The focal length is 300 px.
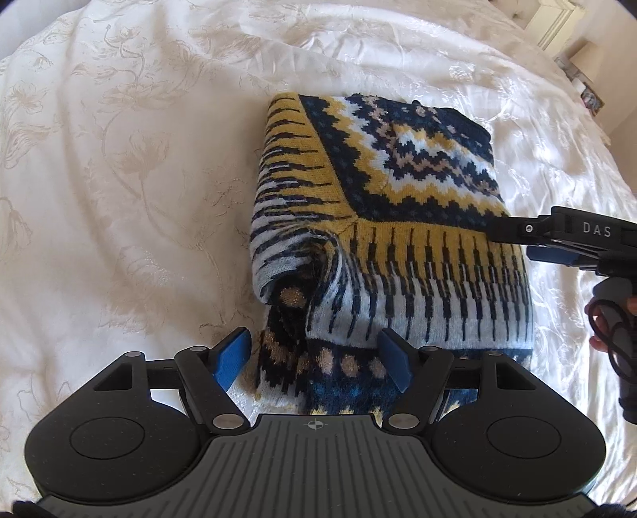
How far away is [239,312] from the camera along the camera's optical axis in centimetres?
16.4

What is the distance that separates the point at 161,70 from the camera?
0.706 ft

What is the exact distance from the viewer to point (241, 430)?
0.193ft

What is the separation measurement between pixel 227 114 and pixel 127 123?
8.6 centimetres

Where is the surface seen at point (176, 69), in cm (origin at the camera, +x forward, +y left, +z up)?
(21.4, 13.3, 18.8)

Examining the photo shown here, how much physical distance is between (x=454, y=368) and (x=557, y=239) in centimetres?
12.9

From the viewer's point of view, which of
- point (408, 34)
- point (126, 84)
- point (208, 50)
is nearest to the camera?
point (126, 84)

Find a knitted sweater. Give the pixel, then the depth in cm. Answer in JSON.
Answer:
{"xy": [398, 191], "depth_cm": 19.3}

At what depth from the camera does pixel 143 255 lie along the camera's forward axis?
0.15m

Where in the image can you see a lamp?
(589, 59)

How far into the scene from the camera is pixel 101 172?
15.7 centimetres

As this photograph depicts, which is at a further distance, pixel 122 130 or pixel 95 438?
pixel 122 130

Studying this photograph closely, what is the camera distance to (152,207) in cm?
16.2

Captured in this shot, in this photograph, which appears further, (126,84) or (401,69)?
(401,69)

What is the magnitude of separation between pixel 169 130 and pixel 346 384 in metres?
0.21

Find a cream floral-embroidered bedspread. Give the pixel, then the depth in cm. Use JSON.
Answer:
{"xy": [119, 159], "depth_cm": 16.7}

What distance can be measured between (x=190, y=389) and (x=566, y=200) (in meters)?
0.49

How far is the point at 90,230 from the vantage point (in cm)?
14.1

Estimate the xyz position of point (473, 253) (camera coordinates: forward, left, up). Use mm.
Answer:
(190, -112, 9)

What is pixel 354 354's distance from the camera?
14.8 centimetres
